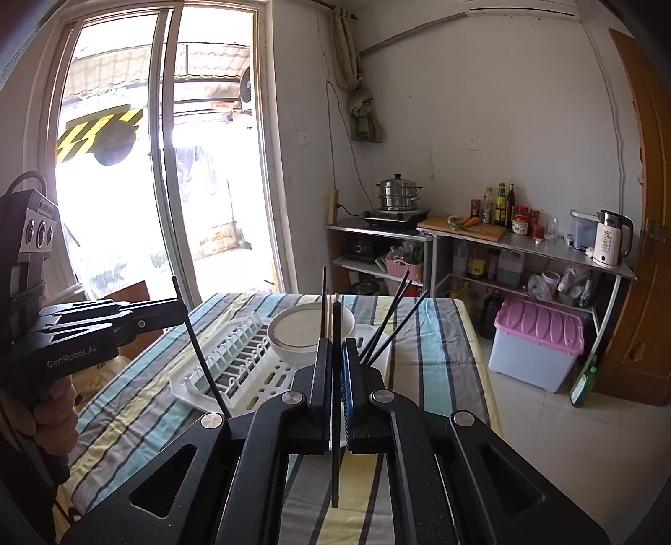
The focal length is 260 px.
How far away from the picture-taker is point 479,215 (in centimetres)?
137.7

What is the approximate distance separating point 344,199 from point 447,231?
0.829 metres

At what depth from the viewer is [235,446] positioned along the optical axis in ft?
0.209

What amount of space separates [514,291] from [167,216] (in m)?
1.930

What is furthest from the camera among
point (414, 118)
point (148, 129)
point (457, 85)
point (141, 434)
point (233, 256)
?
point (233, 256)

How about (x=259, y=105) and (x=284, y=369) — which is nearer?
(x=284, y=369)

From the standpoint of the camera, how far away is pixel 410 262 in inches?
55.31

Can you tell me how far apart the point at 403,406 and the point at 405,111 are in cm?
192.4

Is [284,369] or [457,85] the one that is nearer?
[284,369]

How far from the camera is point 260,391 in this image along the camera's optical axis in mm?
398

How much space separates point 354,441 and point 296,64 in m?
1.803

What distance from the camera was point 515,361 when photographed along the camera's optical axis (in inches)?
41.64

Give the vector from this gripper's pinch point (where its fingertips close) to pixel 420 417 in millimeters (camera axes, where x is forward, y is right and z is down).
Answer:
(-62, 25, 5)

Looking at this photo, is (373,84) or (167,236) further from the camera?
(373,84)

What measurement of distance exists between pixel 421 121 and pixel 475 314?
4.444 ft

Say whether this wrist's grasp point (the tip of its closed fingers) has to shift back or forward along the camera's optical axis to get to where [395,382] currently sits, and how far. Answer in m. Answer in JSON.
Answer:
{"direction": "forward", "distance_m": 0.275}

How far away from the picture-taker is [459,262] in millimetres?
1470

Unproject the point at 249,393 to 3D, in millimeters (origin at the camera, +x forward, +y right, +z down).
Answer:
(393, -142, 190)

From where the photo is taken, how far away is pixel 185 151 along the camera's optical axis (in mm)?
2361

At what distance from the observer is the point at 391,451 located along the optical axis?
0.216 feet

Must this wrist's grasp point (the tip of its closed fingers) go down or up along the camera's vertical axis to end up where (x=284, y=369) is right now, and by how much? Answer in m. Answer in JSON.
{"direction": "down", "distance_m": 0.125}

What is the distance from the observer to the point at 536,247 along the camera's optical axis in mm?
923

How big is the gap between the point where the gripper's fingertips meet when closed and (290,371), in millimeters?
348

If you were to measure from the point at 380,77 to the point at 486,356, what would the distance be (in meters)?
2.049

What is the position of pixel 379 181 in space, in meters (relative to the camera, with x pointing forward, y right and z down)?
(1.840, 0.348, -0.761)

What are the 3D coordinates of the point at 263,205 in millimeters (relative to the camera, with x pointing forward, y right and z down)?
(1554, -444, -482)

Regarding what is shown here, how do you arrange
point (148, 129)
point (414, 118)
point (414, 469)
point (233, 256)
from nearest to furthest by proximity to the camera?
point (414, 469) < point (148, 129) < point (414, 118) < point (233, 256)
